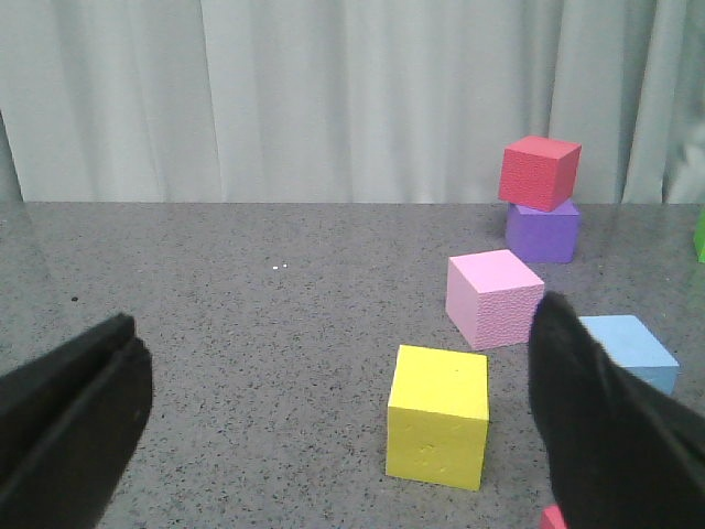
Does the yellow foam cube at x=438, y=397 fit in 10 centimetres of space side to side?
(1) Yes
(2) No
1
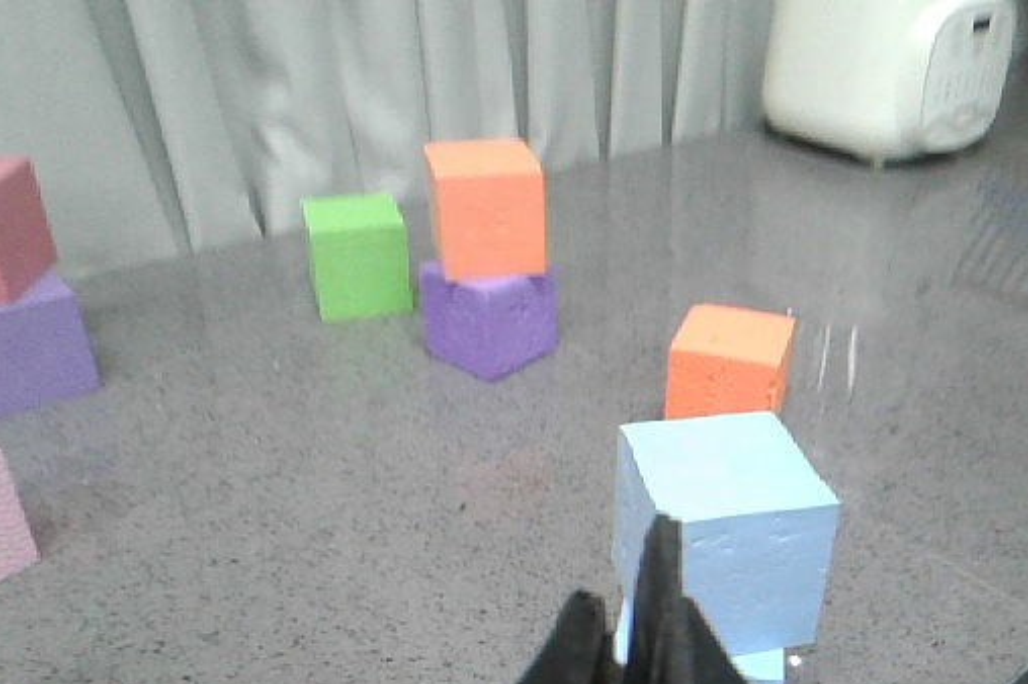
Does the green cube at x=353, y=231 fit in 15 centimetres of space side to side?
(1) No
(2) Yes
2
